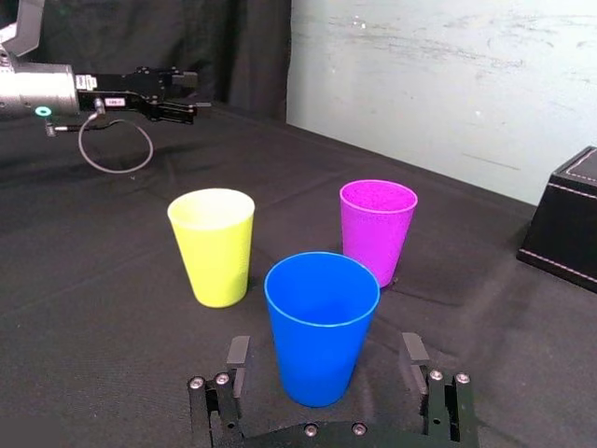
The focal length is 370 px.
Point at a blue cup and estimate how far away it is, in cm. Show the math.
Location: (321, 313)
Edges: (315, 252), (341, 397)
Size in pixels = √((341 - 315)² + (397 - 252)²) = 147 px
Actual size ≈ 9.3 cm
Distance from the camera = focal length × actual size / size in pixels = 370 × 9.3 / 147 = 23.4 cm
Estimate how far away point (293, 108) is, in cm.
111.5
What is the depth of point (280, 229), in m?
0.408
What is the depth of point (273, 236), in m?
0.395
